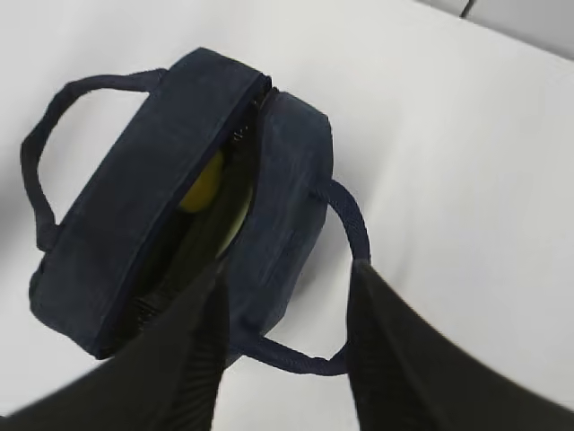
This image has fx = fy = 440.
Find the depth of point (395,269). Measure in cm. 44.5cm
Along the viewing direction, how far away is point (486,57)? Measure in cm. 47.8cm
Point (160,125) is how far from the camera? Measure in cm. 26.7cm
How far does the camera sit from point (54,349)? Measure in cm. 44.8cm
